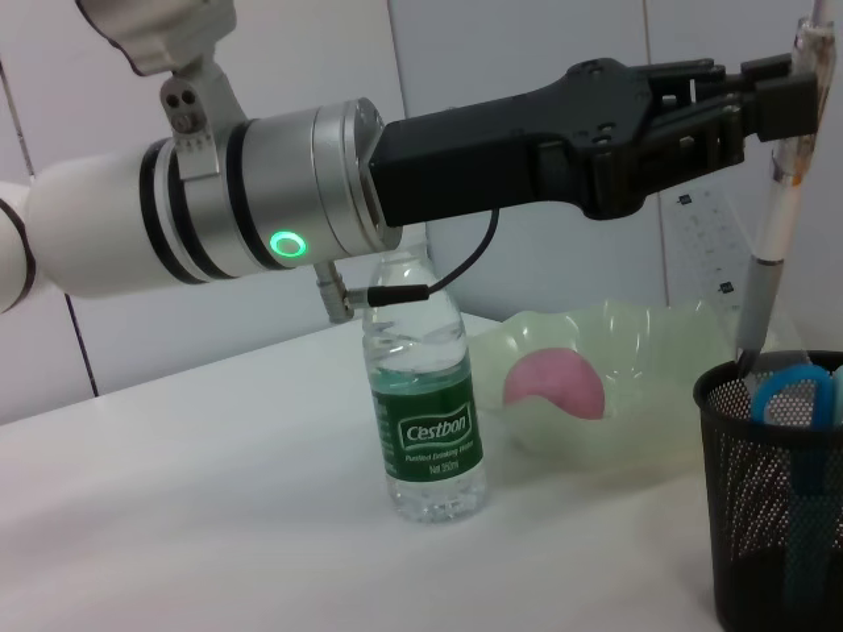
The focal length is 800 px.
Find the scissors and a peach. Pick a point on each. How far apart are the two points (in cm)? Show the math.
Scissors: at (794, 395), depth ≈ 30.1 cm
Peach: at (557, 382), depth ≈ 51.5 cm
Offset across the image ≈ 5.6 cm
Depth offset = 51.5 − 30.1 = 21.4 cm
Straight-line distance = √(offset across the image² + depth offset²) = √(5.6² + 21.4²) = 22.1 cm
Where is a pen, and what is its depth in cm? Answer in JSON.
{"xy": [777, 198], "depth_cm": 31.4}
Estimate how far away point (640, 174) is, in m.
0.283
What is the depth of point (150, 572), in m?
0.464
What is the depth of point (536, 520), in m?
0.451
